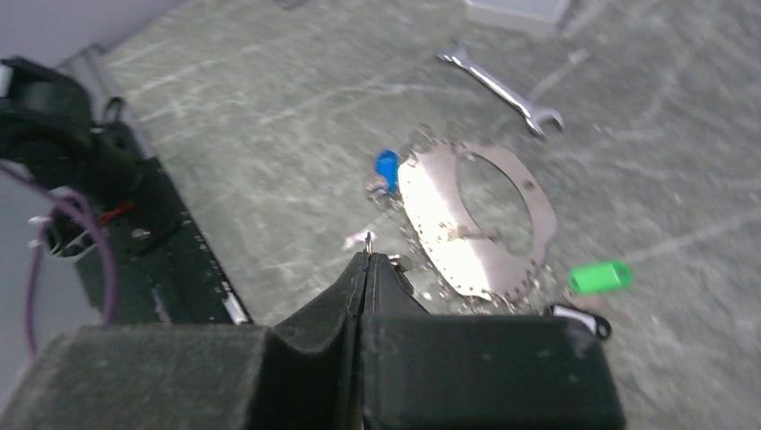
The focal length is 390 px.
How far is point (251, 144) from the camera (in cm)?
44.2
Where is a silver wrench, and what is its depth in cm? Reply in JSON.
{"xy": [455, 55], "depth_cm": 43.7}
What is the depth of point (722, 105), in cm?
35.3
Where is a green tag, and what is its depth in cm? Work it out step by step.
Pixel: (603, 277)
Edges: (569, 284), (630, 271)
Size in the image = √((630 − 569)² + (284 − 271)²) = 62 px
True size ≈ 4.9 cm
Distance = focal length × true size / size in the image = 390 × 4.9 / 62 = 30.8 cm
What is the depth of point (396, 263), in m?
0.348
